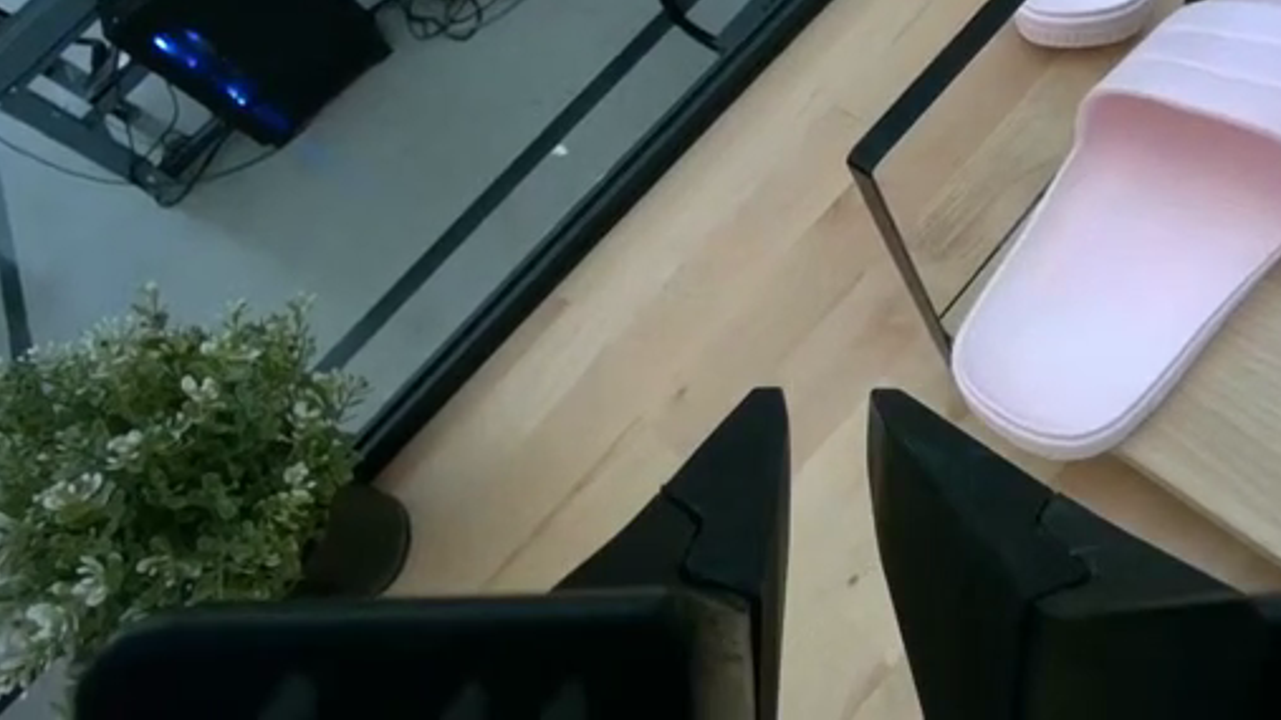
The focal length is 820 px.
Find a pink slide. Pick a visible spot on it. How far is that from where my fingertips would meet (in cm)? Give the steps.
Where the fingertips would meet: at (825, 416), depth ≈ 11.0 cm
Pink slide: at (1244, 114), depth ≈ 29.3 cm
Ahead = object depth - fingertip depth = 29.3 - 11.0 = 18.3 cm
Right of the fingertips ≈ 16.8 cm
Down from the fingertips ≈ -7.6 cm
Straight-line distance = √(ahead² + right² + down²) = √(18.3² + 16.8² + (-7.6)²) = 26.0 cm
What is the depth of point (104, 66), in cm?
230.5
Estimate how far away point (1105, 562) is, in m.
0.06
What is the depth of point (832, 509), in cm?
38.8
